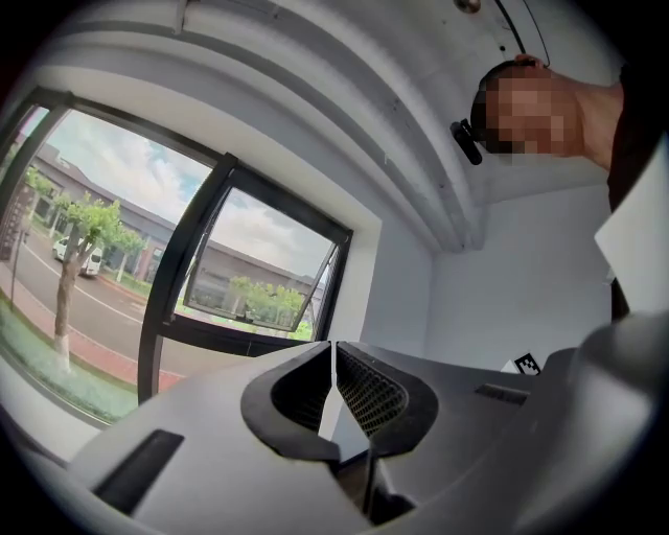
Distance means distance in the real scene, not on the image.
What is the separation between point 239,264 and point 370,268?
716 millimetres

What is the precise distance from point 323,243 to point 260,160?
64.9 centimetres

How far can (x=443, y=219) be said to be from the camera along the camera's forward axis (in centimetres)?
104.0

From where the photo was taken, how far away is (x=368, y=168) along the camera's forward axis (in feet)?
2.742

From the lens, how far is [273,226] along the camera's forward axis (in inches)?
34.51

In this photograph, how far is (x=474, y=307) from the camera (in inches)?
44.80

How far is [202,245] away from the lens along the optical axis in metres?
0.634

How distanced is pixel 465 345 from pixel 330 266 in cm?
137.9

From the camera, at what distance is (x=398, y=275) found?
1037 millimetres

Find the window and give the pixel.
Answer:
[114,273]

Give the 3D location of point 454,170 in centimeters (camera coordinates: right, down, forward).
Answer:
(66.4, -53.2, 66.8)

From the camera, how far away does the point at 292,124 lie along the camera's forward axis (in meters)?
0.581

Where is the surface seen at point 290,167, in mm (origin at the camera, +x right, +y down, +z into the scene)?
(-209, -473, 665)

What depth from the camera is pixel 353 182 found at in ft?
2.639

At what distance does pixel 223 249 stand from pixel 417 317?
1.474 metres

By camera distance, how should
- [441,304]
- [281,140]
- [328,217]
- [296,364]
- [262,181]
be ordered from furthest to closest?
[441,304] → [328,217] → [262,181] → [281,140] → [296,364]

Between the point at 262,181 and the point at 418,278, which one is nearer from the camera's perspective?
the point at 262,181

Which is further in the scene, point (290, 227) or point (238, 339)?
point (290, 227)
